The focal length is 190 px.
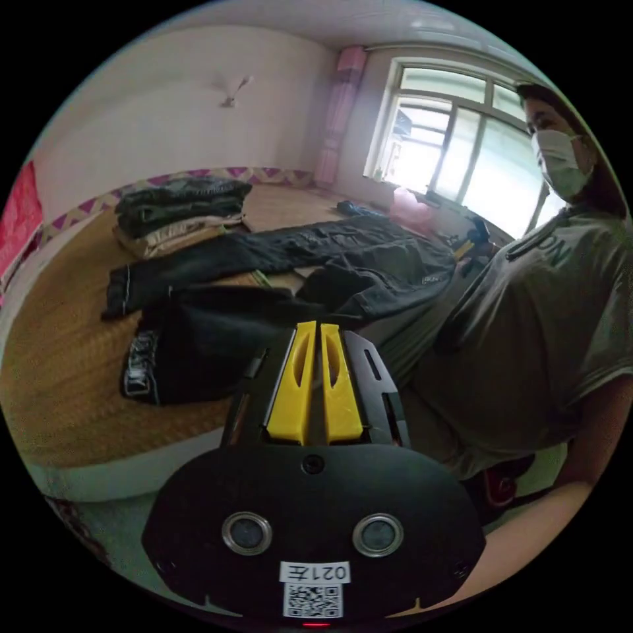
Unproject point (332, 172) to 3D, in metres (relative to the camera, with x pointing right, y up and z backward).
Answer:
(0.162, 1.841, -1.849)

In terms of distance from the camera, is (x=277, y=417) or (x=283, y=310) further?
(x=283, y=310)

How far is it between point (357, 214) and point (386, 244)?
476 mm

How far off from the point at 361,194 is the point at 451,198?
1.007 meters

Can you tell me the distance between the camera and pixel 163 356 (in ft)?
0.606

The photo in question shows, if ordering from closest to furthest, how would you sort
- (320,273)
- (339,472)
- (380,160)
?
(339,472) → (320,273) → (380,160)

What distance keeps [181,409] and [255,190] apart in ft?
5.637

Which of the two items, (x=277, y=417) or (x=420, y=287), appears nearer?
(x=277, y=417)

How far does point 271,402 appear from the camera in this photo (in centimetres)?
7.0

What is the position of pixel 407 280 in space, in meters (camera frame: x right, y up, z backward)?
(0.274, 0.131, -0.536)

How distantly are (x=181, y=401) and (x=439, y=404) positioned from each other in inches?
20.93

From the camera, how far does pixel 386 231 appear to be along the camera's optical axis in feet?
2.602

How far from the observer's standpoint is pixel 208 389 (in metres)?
0.194

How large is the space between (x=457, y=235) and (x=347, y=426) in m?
1.754

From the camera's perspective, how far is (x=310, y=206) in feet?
3.353

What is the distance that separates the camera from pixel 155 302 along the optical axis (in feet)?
0.774

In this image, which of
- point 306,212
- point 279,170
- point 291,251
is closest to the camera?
point 291,251

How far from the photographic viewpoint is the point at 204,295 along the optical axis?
0.256m

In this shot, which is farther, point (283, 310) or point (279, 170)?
point (279, 170)

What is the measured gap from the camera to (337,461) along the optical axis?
4.7 centimetres

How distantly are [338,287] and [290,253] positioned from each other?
0.595ft

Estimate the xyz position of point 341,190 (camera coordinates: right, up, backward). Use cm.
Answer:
(26.8, 162.9, -195.2)

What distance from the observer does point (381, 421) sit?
63 millimetres
